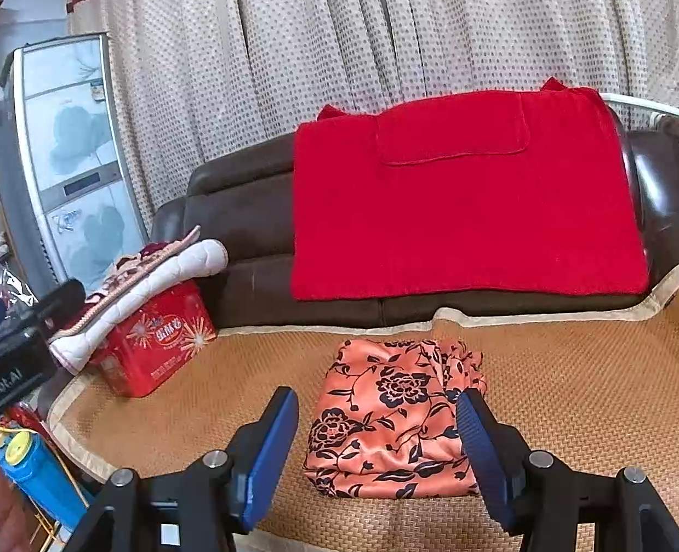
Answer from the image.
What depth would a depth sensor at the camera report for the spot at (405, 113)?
0.778 m
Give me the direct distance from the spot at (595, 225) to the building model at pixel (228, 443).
I can't see the building model here.
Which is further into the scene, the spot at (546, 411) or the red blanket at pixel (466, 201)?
the red blanket at pixel (466, 201)
